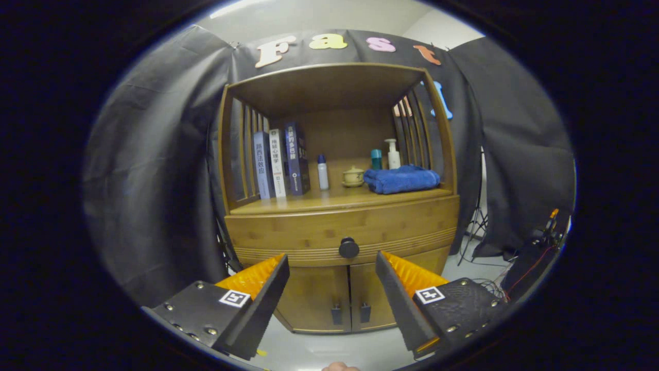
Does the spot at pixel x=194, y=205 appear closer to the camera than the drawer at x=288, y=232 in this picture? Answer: No.
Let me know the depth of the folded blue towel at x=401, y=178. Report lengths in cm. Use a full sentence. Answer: The distance from the camera to the folded blue towel at x=401, y=178 is 37.9 cm.
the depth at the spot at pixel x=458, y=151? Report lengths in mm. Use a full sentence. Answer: Looking through the camera, the spot at pixel x=458, y=151 is about 735 mm away.
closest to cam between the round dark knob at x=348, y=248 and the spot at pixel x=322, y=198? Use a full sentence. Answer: Of the round dark knob at x=348, y=248 and the spot at pixel x=322, y=198, nearest the camera position is the round dark knob at x=348, y=248.
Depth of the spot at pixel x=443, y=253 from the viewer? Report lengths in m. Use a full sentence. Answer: The spot at pixel x=443, y=253 appears at a camera distance of 0.341 m.
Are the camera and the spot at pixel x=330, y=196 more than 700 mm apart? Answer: No.
